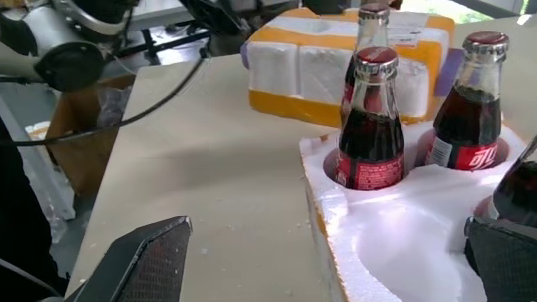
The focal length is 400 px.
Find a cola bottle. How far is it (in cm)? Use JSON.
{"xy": [467, 124], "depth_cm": 28.6}
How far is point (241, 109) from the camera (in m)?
0.606
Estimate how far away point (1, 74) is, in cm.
35.9
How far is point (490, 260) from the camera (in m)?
0.090
